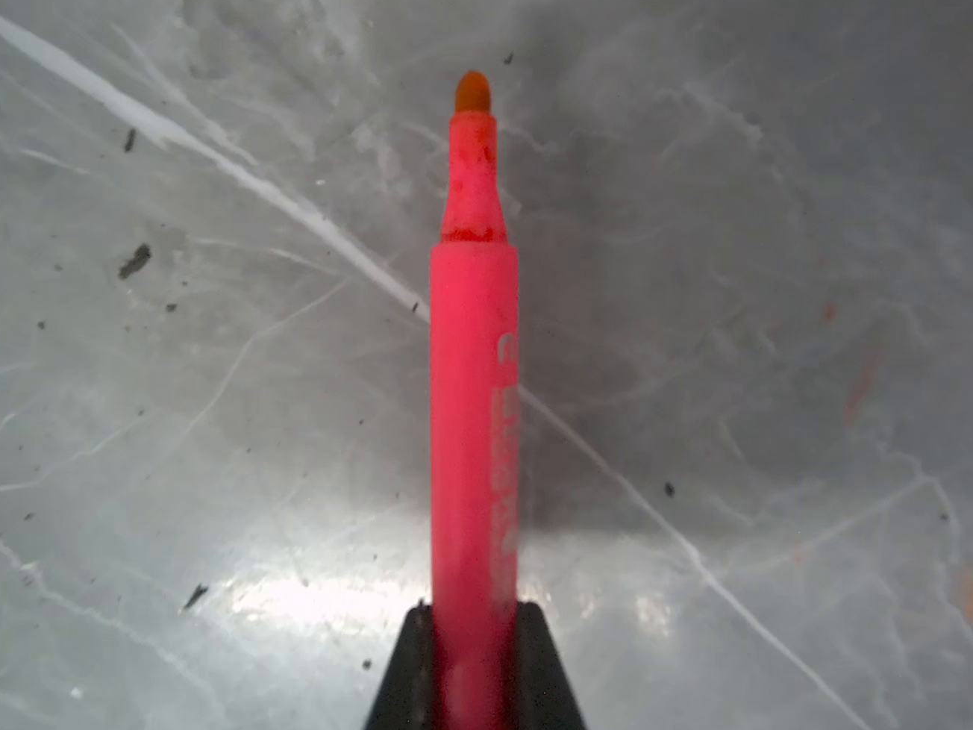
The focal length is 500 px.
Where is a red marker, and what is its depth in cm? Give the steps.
Pixel: (473, 259)
Edge pixels: (432, 440), (518, 439)
Span in pixels = sqrt((518 - 432)^2 + (440 - 439)^2) = 86 px
Physical span ≈ 1.3 cm
Distance from the camera = focal length * physical span / span in pixels = 500 * 1.3 / 86 = 7.6 cm
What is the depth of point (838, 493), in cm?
10.8
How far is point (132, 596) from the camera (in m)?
0.127
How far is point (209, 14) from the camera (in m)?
0.105
